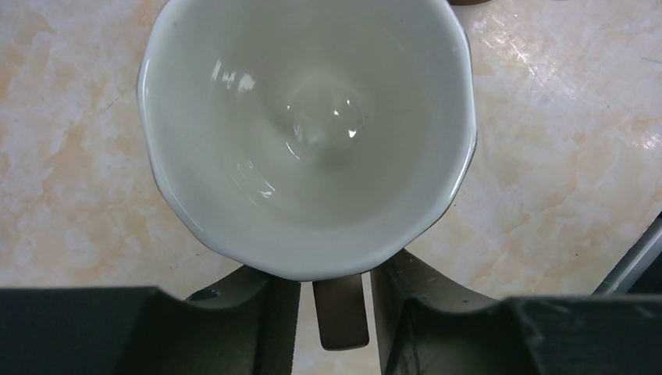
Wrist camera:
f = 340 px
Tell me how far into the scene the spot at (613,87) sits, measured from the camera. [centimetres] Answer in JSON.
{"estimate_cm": 19.3}

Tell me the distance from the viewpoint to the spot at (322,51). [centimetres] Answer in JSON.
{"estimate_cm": 9.8}

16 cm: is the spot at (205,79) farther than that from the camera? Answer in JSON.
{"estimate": false}

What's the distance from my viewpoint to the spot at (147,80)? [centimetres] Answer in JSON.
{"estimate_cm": 7.7}

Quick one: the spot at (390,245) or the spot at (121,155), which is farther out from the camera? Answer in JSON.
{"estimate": "spot at (121,155)"}

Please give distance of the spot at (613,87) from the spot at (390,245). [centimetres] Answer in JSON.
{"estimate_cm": 19.8}

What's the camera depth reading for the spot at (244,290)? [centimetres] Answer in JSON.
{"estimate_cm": 7.7}

